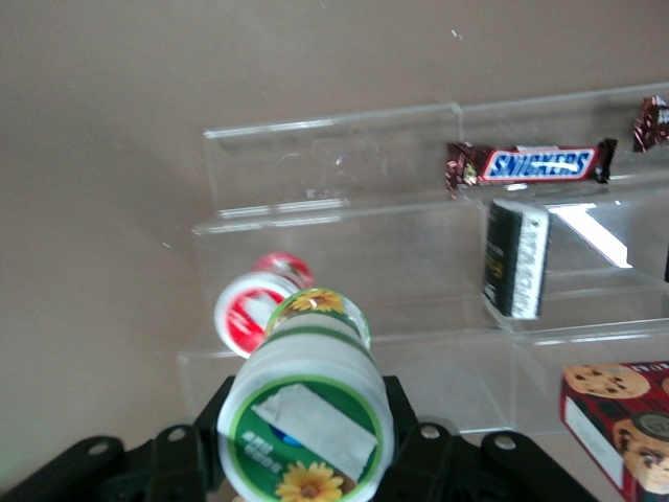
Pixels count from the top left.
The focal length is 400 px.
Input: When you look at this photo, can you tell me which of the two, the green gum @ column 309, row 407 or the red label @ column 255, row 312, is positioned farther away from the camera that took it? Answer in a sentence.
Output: Between the green gum @ column 309, row 407 and the red label @ column 255, row 312, the object deeper in the scene is the red label.
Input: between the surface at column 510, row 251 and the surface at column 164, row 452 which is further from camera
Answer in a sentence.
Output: Seen from the camera, of the surface at column 510, row 251 and the surface at column 164, row 452 the further one is the surface at column 510, row 251.
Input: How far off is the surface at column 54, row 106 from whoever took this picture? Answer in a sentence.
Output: The surface at column 54, row 106 has a depth from the camera of 0.388 m.
